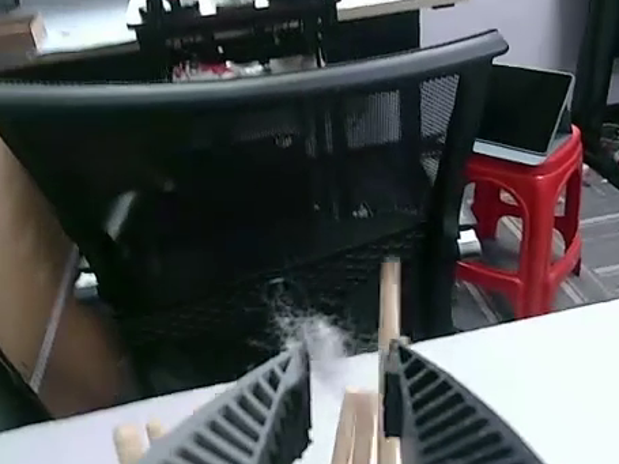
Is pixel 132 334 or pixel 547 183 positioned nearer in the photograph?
pixel 132 334

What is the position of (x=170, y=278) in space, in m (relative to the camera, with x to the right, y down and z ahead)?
(-0.161, 0.054, 0.727)

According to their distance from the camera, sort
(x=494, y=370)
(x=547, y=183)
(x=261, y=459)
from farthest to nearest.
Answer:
(x=547, y=183), (x=494, y=370), (x=261, y=459)

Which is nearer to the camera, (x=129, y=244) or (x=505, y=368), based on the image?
(x=505, y=368)

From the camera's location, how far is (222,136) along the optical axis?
0.593 metres

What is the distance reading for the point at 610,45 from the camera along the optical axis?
213.8 cm

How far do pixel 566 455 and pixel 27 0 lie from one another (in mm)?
2105

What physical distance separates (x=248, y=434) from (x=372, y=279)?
64.8 centimetres

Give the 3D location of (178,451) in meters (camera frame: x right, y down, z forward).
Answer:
(-0.020, 0.033, 0.095)

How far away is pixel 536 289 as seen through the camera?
4.929 feet

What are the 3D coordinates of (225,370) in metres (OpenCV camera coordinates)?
(-0.110, 0.182, 0.811)

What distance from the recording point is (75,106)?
1.815 feet

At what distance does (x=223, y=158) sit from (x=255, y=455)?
0.536 metres

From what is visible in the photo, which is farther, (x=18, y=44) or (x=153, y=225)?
(x=18, y=44)

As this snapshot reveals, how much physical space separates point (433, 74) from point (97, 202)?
0.364m

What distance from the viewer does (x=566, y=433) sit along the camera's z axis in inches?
15.31

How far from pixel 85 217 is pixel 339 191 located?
0.888ft

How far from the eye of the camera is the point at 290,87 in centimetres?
55.1

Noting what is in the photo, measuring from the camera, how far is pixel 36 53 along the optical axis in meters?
1.498

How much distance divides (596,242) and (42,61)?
5.289 feet

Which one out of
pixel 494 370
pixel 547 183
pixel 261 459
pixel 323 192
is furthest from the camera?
pixel 547 183

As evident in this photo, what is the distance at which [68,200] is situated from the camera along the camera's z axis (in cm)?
65.0

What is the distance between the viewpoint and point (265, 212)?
0.669m
